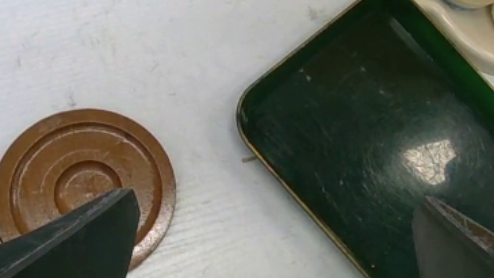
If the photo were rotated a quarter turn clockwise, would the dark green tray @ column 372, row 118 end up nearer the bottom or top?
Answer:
bottom
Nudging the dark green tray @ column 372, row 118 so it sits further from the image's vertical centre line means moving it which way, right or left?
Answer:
right
